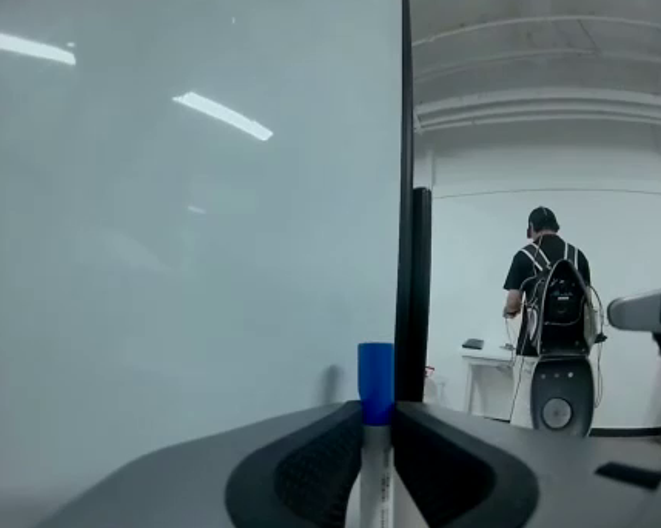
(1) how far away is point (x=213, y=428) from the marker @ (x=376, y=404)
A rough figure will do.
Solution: 7 centimetres
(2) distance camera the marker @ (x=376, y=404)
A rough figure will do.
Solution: 10 centimetres
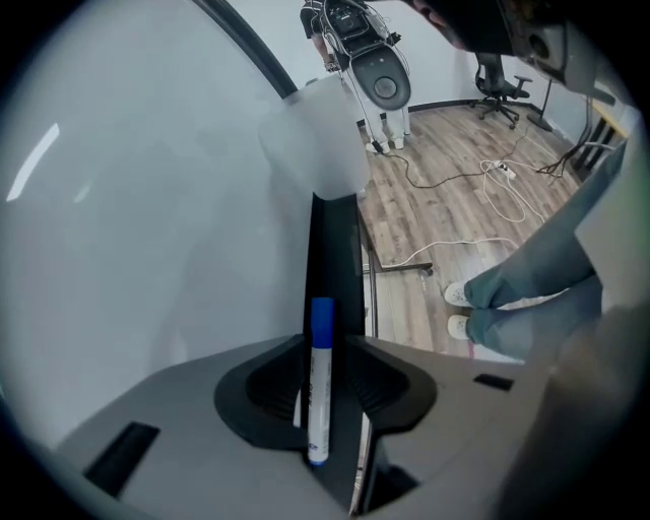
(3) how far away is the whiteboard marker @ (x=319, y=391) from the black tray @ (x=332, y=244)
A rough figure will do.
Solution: 13 centimetres
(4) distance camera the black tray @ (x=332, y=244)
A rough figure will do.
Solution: 15 centimetres
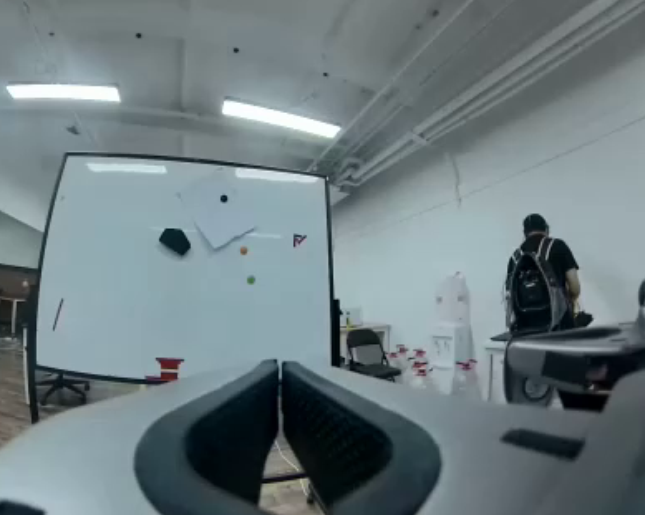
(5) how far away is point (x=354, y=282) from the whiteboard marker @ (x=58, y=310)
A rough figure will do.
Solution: 408 centimetres
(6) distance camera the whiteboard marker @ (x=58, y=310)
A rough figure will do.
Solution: 62 centimetres
